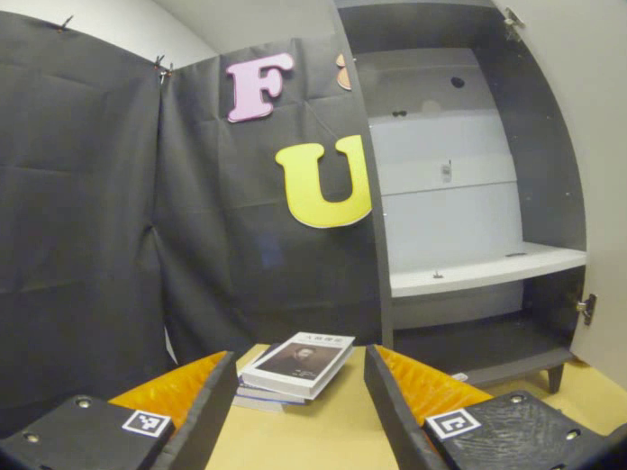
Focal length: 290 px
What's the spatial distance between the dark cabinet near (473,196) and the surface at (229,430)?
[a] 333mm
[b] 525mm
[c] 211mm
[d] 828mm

d

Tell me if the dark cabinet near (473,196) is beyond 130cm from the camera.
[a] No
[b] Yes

a

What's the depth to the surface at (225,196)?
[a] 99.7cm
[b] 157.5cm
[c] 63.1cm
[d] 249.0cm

a

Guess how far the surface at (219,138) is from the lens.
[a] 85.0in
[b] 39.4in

b

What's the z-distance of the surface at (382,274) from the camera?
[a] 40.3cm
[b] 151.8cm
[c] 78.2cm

a

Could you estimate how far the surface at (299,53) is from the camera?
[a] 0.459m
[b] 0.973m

b

